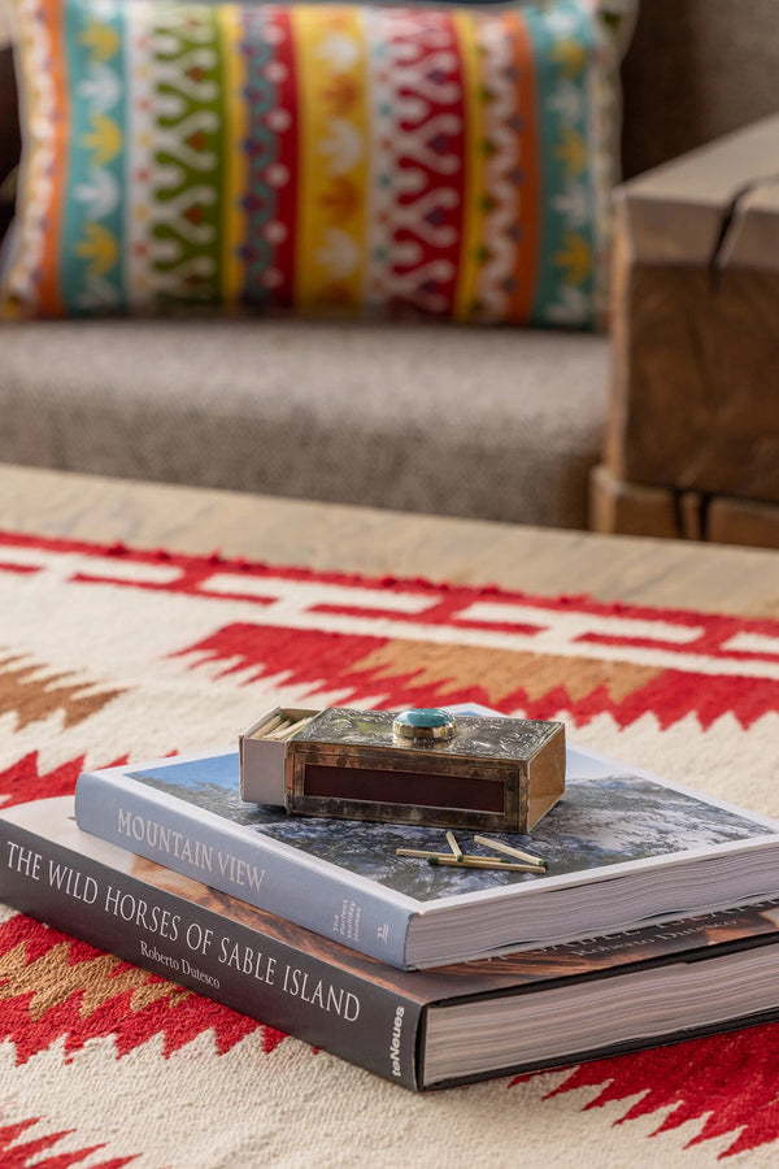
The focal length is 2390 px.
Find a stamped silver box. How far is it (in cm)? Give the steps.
Location: (407, 769)
Opposite edges: (240, 761), (562, 777)
Size in the image = √((562 − 240)² + (777 − 761)²) = 322 px
Real size ≈ 14.5 cm
Depth = focal length × real size ÷ size in the image = 2390 × 14.5 ÷ 322 = 107.6 cm
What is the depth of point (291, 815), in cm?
108.8
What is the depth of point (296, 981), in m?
1.036
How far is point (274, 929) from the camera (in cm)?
104.8
